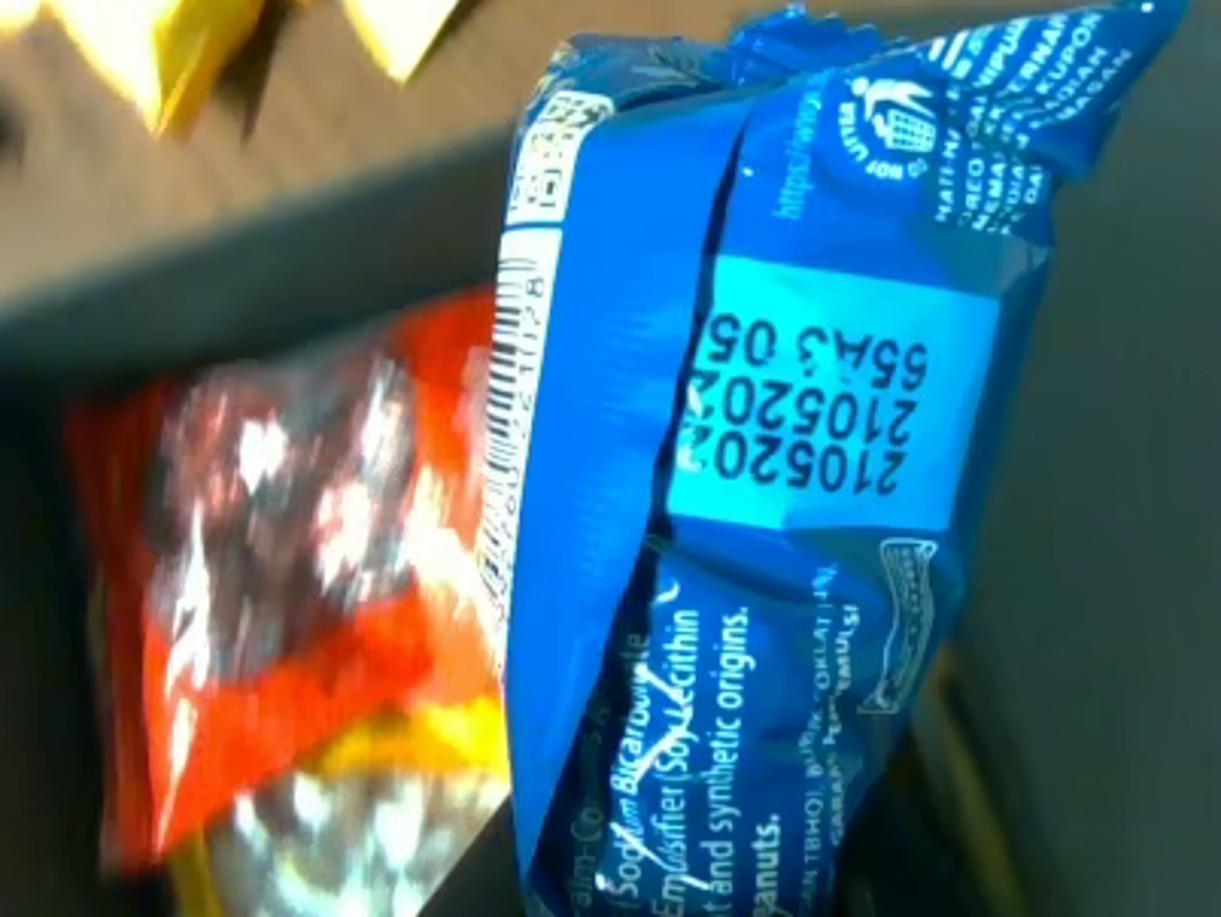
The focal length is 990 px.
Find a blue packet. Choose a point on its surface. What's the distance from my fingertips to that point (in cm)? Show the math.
Where the fingertips would meet: pixel (684, 825), depth ≈ 9.5 cm
Blue packet: pixel (779, 229), depth ≈ 5.9 cm
Forward = object depth - fingertip depth = 5.9 - 9.5 = -3.6 cm
Right of the fingertips ≈ 0.6 cm
Down from the fingertips ≈ -4.9 cm
Straight-line distance = sqrt(forward^2 + right^2 + down^2) = sqrt((-3.6)^2 + 0.6^2 + (-4.9)^2) = 6.1 cm
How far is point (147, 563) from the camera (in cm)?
21.3
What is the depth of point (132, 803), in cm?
20.1
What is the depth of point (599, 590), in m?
0.064
